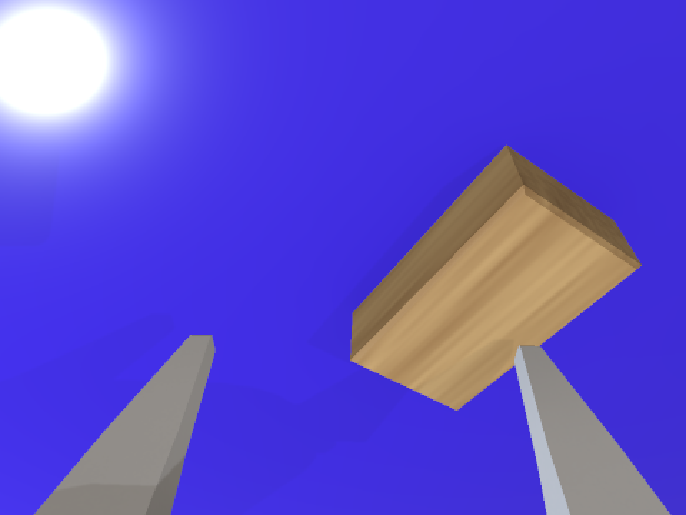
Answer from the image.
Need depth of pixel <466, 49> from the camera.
Seen from the camera, pixel <466, 49> lies at a depth of 11.9 centimeters.
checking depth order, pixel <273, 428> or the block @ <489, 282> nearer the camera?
Of the two, pixel <273, 428> and the block @ <489, 282>, the one nearest the camera is the block @ <489, 282>.
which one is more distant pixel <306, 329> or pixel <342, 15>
Of the two, pixel <306, 329> and pixel <342, 15>, the farther is pixel <306, 329>.
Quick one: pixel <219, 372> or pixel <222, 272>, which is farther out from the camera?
From the camera's viewpoint, the farther of pixel <222, 272> and pixel <219, 372> is pixel <219, 372>.
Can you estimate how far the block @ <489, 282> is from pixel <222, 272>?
From pixel <222, 272> to the block @ <489, 282> it is 7.7 centimeters.
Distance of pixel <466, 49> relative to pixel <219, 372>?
Measured point to point, pixel <219, 372> and pixel <466, 49> are 13.0 centimeters apart.
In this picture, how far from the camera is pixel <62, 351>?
From the lens, pixel <62, 351> is about 18.6 centimeters away.
